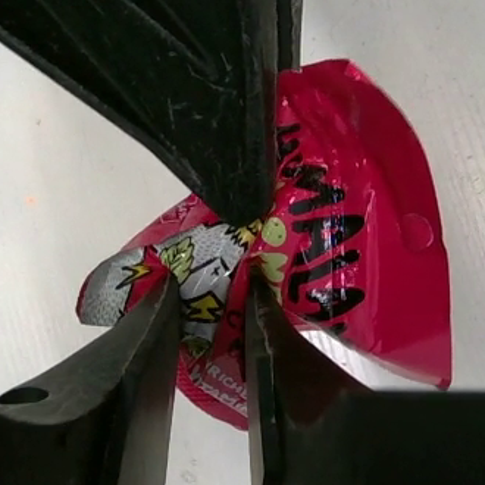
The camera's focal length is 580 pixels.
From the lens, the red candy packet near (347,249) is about 12.6 cm away.
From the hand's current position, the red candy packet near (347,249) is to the right.
